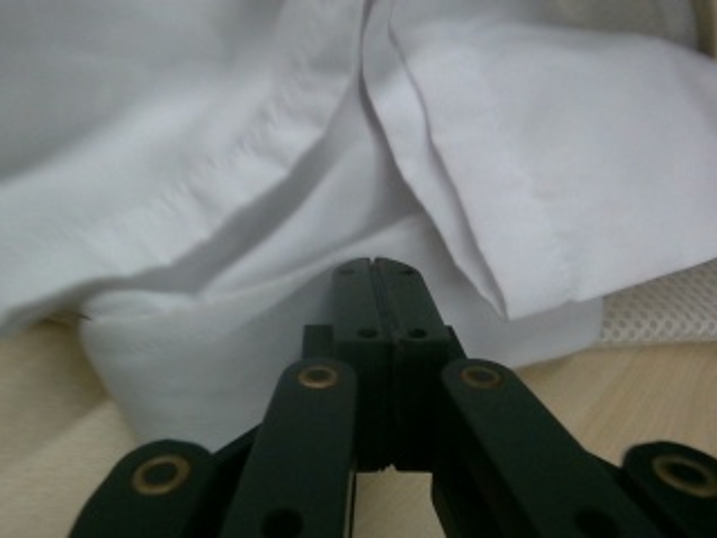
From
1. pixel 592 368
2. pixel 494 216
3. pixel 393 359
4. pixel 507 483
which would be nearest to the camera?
pixel 507 483

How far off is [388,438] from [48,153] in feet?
0.258

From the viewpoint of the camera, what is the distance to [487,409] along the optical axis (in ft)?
0.205

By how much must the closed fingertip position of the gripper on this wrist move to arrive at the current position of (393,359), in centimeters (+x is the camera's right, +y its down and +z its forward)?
(0.4, 0.7, -3.8)

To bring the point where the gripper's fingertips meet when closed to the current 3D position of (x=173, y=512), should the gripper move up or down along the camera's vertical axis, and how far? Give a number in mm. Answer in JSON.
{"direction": "down", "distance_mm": 17}

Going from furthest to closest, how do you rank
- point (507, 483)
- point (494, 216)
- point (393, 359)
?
point (494, 216) → point (393, 359) → point (507, 483)

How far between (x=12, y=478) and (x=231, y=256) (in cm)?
6.2

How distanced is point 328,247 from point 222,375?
0.033 m

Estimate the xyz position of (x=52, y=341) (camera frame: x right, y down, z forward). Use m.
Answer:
(-0.068, 0.016, 0.103)

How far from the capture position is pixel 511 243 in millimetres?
95

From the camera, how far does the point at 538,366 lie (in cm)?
14.5

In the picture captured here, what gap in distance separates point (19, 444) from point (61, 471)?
0.010 metres

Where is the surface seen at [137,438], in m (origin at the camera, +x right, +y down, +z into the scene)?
(-0.042, 0.032, 0.089)

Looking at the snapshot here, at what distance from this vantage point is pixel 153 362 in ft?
0.275

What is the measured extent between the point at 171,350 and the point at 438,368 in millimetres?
46

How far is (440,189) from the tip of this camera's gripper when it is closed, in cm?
3.1

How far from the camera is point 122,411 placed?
0.092 m

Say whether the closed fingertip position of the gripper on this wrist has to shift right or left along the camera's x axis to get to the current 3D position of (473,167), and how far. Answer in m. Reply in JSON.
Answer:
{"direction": "right", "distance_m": 0.021}

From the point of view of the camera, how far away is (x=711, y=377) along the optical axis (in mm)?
169

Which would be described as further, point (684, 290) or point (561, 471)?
point (684, 290)

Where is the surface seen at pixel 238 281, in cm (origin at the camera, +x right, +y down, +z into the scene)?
(-2.3, 0.2, 9.2)

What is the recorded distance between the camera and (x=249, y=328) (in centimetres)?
9.0

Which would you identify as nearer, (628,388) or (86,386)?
(86,386)

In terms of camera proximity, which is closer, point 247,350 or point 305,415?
point 305,415

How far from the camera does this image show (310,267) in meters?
0.098

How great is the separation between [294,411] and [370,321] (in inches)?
0.92

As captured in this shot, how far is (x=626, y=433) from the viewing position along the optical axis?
14.7 centimetres
